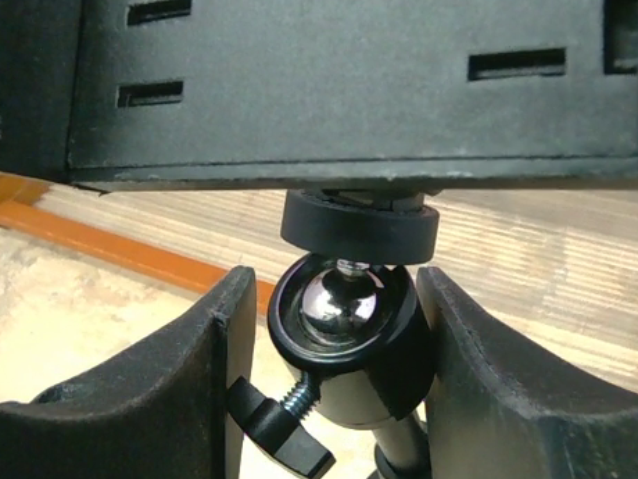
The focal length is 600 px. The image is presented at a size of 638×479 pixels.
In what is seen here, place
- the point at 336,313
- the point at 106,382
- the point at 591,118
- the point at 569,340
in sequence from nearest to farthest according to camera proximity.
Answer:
the point at 591,118 < the point at 106,382 < the point at 336,313 < the point at 569,340

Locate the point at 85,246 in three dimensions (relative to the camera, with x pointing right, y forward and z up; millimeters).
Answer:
(-163, 428, -5)

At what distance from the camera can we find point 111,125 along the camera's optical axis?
0.063 meters

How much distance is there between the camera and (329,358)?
0.101m

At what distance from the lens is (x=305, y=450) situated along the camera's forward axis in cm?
10.3

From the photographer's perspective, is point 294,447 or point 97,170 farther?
point 294,447

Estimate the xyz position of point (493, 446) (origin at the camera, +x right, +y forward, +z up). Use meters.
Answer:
(0.022, 0.075, -0.026)

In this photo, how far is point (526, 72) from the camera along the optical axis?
5.0cm

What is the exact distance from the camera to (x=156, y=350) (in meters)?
0.095

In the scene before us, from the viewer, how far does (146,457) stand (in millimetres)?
68

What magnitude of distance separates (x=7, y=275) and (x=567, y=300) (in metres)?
0.388

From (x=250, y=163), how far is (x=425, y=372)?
0.068 metres

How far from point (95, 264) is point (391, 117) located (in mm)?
423

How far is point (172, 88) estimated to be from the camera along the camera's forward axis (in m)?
0.061

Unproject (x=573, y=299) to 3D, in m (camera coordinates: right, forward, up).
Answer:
(0.149, 0.347, -0.035)

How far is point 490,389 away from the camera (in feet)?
0.251

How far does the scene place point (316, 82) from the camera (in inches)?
2.19

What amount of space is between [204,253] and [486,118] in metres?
0.388

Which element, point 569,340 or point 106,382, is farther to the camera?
point 569,340

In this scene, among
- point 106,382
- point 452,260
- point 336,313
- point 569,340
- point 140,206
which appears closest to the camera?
point 106,382

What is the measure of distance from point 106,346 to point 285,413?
321 millimetres

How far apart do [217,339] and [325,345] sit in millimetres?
18

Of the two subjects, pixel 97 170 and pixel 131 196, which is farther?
pixel 131 196
